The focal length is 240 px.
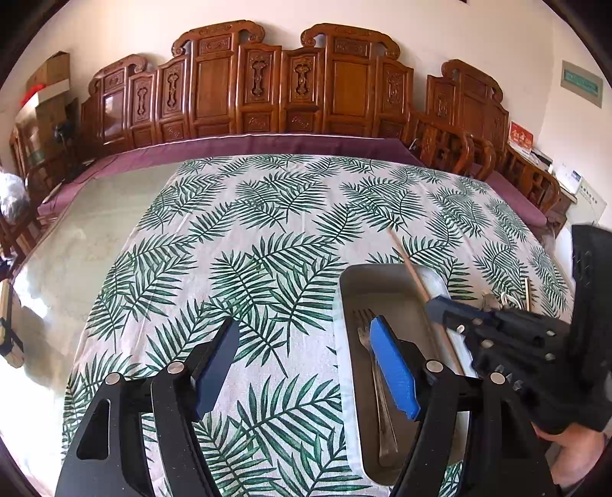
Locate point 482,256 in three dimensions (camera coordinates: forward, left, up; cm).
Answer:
(34.2, -32.4, 0.7)

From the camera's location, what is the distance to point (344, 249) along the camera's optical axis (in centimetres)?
33.0

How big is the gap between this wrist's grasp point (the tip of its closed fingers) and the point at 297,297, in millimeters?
140

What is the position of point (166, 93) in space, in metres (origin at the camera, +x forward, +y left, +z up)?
(0.874, 0.764, 0.912)

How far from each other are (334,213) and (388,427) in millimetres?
320

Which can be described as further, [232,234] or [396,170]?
[396,170]

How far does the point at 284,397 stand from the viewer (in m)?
0.19

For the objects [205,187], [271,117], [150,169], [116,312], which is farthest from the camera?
[271,117]

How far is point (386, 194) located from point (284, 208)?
0.709 ft

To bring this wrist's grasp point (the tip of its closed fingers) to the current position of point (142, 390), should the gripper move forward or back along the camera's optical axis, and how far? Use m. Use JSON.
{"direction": "back", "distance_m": 0.066}

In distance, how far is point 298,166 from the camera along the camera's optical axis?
51.3 cm

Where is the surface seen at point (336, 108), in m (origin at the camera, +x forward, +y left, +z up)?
(1.003, -0.153, 0.764)

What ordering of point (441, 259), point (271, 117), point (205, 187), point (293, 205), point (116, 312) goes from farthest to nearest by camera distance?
1. point (271, 117)
2. point (205, 187)
3. point (293, 205)
4. point (441, 259)
5. point (116, 312)

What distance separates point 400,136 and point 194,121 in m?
1.11

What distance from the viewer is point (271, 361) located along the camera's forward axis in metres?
0.21

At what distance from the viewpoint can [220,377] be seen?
89 millimetres

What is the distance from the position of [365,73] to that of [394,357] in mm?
1304

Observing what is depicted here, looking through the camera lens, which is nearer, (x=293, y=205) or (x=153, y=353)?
(x=153, y=353)

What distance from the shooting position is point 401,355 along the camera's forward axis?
0.09 metres

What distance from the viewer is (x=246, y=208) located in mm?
386

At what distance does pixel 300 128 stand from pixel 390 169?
714mm

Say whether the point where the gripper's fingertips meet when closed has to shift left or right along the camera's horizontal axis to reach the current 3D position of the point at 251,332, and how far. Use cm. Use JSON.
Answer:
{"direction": "left", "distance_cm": 5.6}

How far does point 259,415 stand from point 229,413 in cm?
2.8

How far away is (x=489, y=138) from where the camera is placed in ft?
3.34

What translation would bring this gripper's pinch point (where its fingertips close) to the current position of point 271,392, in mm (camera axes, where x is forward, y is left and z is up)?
(62, 32, -89)

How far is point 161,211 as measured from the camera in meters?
0.38

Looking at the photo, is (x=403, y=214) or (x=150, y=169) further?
(x=150, y=169)
